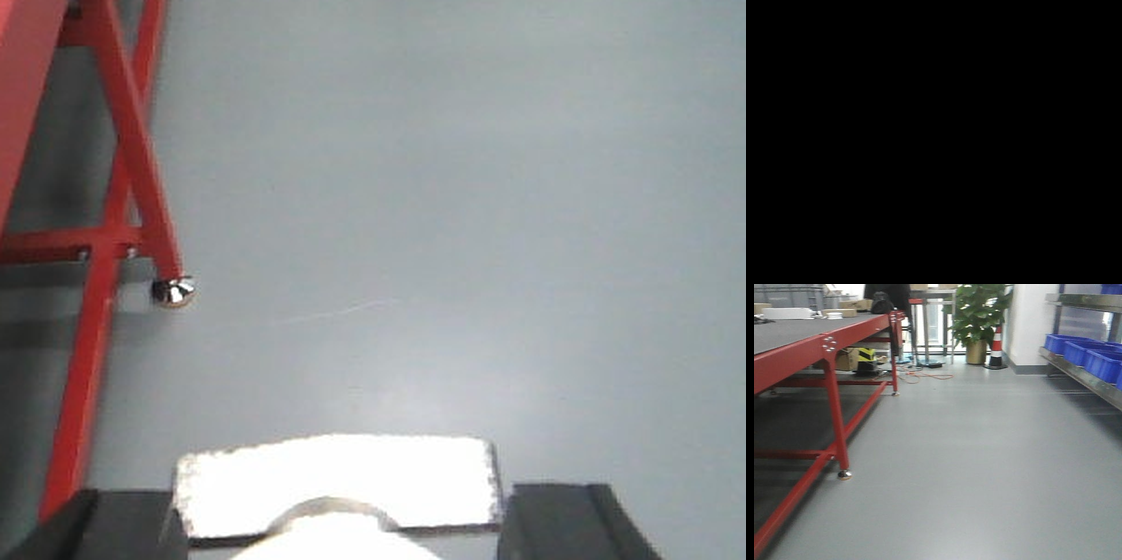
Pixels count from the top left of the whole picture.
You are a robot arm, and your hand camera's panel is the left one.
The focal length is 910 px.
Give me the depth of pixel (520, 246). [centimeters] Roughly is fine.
163
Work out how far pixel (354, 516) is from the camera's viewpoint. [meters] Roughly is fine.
0.11
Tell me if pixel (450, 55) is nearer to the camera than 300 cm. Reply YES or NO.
YES
